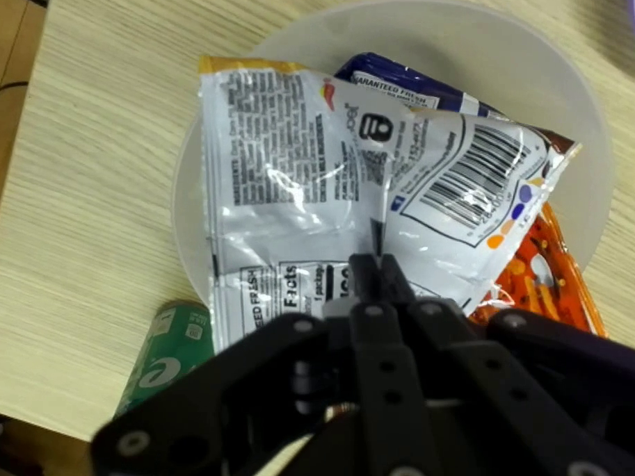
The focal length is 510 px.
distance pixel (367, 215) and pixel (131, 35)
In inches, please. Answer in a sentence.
The segment joining pixel (367, 215) and pixel (131, 35) has a length of 7.4 inches.
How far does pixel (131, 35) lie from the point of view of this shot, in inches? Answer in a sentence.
Seen from the camera, pixel (131, 35) lies at a depth of 10.7 inches.
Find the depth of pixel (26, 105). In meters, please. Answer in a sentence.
The depth of pixel (26, 105) is 0.289 meters.
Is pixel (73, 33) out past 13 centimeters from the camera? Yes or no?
yes
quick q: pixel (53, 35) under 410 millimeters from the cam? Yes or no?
yes
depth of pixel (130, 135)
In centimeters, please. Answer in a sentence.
From the lens, pixel (130, 135) is about 30.1 centimeters away.
